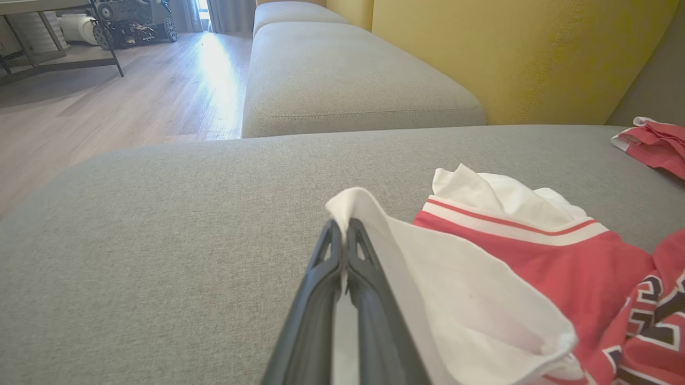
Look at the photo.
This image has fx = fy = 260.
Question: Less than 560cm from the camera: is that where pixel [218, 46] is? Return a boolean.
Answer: True

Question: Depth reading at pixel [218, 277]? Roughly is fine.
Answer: 18cm.

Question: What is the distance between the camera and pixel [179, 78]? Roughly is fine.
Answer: 165cm.

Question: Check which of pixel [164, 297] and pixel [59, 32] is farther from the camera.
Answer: Pixel [59, 32].

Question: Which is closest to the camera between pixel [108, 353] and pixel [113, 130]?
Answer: Pixel [108, 353].

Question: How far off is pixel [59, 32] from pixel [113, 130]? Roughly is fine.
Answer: 216cm.

